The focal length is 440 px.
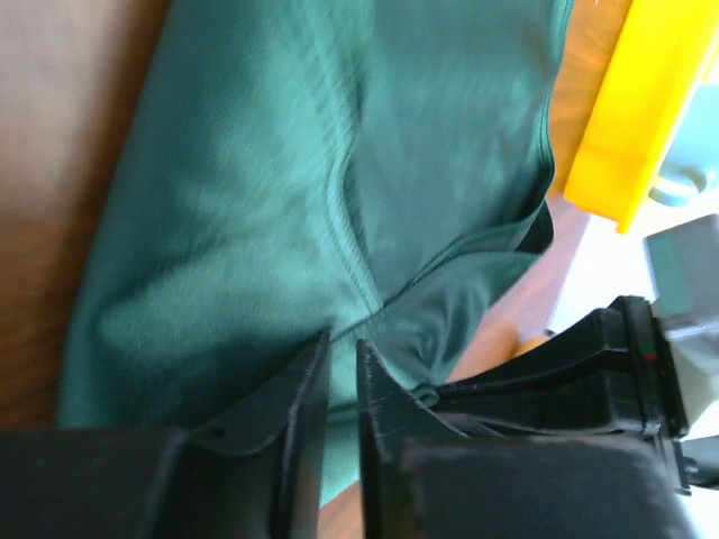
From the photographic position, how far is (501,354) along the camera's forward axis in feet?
1.53

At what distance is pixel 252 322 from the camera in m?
0.11

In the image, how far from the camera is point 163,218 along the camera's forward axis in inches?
3.19

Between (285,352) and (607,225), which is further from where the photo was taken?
(607,225)

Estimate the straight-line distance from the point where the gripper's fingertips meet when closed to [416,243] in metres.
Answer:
0.06

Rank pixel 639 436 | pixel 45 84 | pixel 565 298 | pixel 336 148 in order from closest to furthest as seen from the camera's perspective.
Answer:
pixel 45 84, pixel 336 148, pixel 639 436, pixel 565 298

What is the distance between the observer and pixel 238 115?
8.5cm

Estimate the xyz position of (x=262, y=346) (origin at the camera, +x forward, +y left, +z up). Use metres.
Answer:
(0.117, 0.028, -0.020)

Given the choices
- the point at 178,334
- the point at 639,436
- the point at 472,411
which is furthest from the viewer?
the point at 472,411

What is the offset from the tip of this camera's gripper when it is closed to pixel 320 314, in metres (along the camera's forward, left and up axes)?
(-0.009, 0.006, 0.011)

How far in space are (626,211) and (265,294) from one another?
0.35m

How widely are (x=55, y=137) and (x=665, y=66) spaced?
39.2 centimetres

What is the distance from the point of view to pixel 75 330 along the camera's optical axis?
7.8 centimetres

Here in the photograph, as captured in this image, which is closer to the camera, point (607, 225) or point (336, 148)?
point (336, 148)

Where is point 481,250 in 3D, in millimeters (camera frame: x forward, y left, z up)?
(230, -60, 12)

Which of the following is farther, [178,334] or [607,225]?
[607,225]

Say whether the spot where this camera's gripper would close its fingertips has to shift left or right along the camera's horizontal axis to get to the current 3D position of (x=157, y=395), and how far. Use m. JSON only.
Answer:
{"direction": "left", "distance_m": 0.037}

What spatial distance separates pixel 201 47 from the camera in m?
0.08

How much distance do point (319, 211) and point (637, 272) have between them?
69.1 centimetres

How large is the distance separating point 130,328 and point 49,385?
0.062 ft

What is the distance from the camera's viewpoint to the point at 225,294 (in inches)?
3.94

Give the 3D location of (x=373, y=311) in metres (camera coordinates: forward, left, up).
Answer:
(0.169, -0.003, -0.015)

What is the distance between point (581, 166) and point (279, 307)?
346mm

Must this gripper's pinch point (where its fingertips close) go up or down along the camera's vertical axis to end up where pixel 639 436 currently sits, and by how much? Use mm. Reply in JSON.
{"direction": "down", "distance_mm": 37}

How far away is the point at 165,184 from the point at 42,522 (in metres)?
0.06

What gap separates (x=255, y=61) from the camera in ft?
0.27

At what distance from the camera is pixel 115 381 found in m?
0.09
